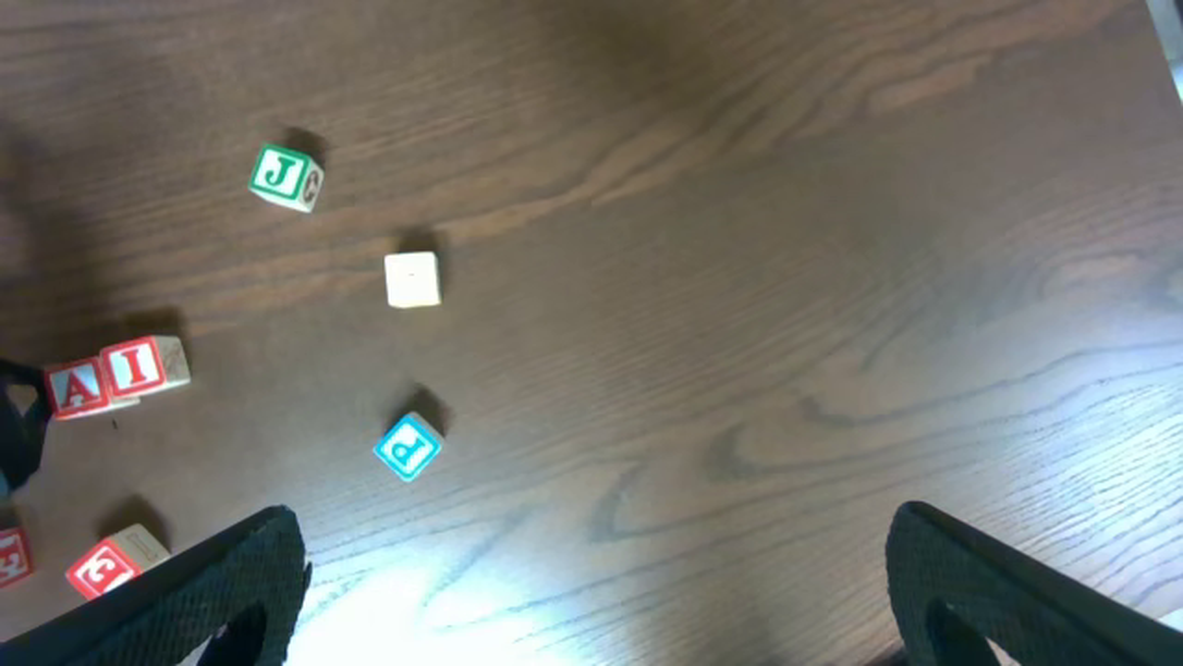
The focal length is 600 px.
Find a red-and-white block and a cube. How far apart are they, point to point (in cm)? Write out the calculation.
Red-and-white block: at (76, 380), depth ~ 34.1 cm
Cube: at (413, 267), depth ~ 37.2 cm
Offset in the image plane ~ 19.8 cm
Depth offset = 37.2 - 34.1 = 3.1 cm
Total distance = sqrt(offset in the image plane**2 + depth offset**2) = sqrt(19.8**2 + 3.1**2) = 20.0 cm
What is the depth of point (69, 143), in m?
0.37
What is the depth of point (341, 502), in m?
0.39
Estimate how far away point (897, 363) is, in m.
0.45
